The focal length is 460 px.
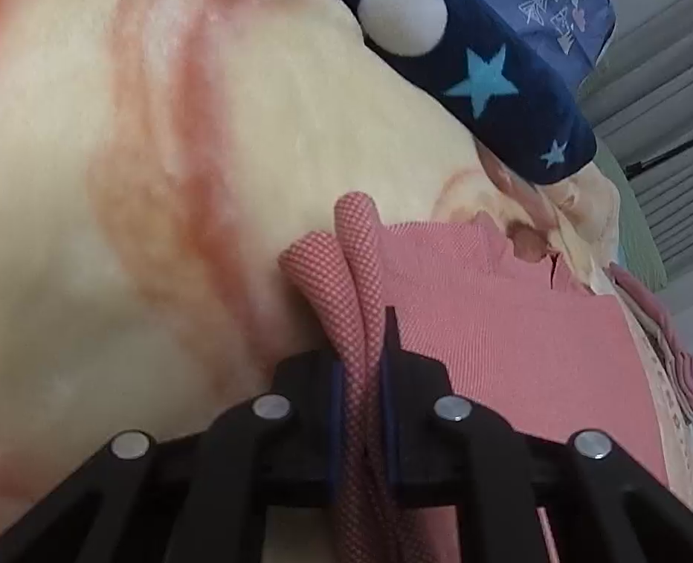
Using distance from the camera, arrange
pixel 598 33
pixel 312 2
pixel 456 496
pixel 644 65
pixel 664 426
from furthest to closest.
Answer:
pixel 644 65 > pixel 598 33 > pixel 664 426 > pixel 312 2 > pixel 456 496

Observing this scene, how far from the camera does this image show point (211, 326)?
10.4 cm

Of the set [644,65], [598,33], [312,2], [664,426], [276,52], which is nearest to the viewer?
[276,52]

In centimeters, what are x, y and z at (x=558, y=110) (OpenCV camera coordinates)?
(17.3, -13.3, 32.2)

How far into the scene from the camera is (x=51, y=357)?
0.07m

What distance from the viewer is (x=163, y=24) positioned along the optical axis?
4.89 inches

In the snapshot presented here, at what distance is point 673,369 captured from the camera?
1.844ft

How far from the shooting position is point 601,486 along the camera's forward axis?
0.198ft

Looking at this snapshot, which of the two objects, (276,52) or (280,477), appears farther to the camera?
(276,52)

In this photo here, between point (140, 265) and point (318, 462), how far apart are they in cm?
5.7

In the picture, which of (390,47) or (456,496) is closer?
(456,496)

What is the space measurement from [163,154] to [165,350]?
5.2 centimetres

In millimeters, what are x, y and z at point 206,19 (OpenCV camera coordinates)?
(-52, -93, 140)

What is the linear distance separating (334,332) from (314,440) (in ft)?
0.11

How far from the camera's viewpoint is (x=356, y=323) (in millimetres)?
110

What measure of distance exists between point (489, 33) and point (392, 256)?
22.5 centimetres

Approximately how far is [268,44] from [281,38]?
0.042ft

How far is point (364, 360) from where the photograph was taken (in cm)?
11.0

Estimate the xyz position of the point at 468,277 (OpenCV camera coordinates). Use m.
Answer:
(0.053, -0.001, 0.195)

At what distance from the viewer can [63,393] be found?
7.3cm

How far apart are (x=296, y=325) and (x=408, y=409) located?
47mm

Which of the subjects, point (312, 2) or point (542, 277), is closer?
point (312, 2)

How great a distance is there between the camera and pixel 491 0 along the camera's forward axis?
35.66 inches
